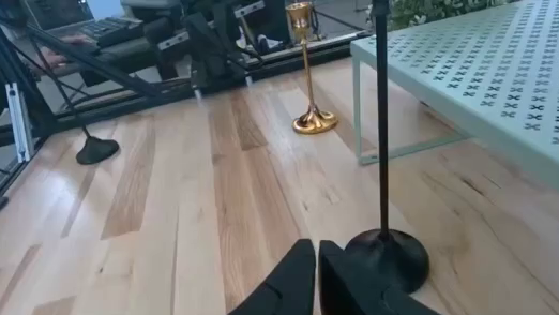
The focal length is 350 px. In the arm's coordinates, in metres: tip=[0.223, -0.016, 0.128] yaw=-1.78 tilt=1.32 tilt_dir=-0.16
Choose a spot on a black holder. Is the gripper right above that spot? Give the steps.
Black holder: at (388, 251)
Where the gripper would land: below the image
Error right in the image ~ 0.048 m
Error up in the image ~ 0.112 m
Image right, in the arm's axes = (cos(yaw), sin(yaw)) = (cos(-1.78), sin(-1.78)) = (-0.208, -0.978)
Image up, in the arm's axes = (-sin(yaw), cos(yaw)) = (0.978, -0.208)
Move = error right * image right + error up * image up = 0.048 * (-0.208, -0.978) + 0.112 * (0.978, -0.208) = (0.100, -0.070) m
New position = tip + move = (0.223, -0.016) + (0.100, -0.070) = (0.323, -0.086) m
Distance to move = sqrt(0.100**2 + (-0.070)**2) = 0.122 m
Lined up (within 0.02 m)? 0.122 >= 0.02, so no
